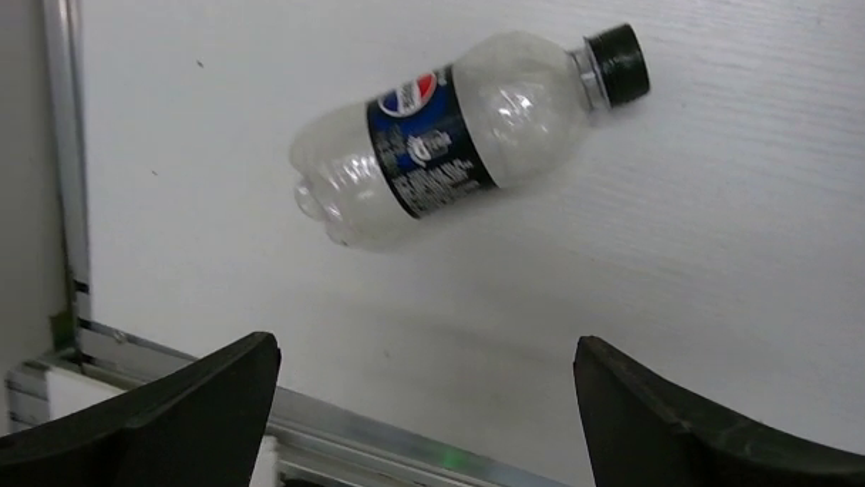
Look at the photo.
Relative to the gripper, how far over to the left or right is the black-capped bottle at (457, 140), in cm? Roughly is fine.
right 1 centimetre
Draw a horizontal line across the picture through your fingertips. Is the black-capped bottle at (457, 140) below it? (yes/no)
no
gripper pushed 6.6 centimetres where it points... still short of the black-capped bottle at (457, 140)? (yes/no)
yes
